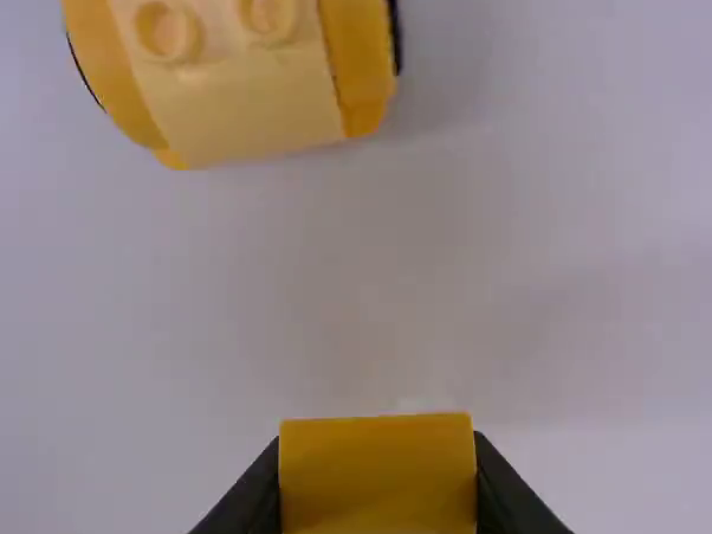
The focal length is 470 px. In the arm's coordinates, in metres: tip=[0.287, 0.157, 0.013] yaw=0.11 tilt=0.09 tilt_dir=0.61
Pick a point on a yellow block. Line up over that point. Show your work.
Yellow block: at (379, 486)
Going straight down, the gripper lands at: (383, 459)
Gap right in the image ≈ -0.002 m
Gap up in the image ≈ 0.011 m, after correcting for the viewing angle (in raw pixels, the point is below the landing spot)
Image right, in the arm's axes = (cos(yaw), sin(yaw)) = (cos(0.11), sin(0.11)) = (0.994, 0.110)
Image up, in the arm's axes = (-sin(yaw), cos(yaw)) = (-0.110, 0.994)
Move = gap right × image right + gap up × image up = -0.002 × (0.994, 0.110) + 0.011 × (-0.110, 0.994) = (-0.003, 0.011) m
Target = tip + move = (0.287, 0.157) + (-0.003, 0.011) = (0.284, 0.168) m
Length of the move = √((-0.003)² + 0.011²) = 0.011 m
Lined up before moving (within 0.02 m)? 0.011 < 0.02, so yes
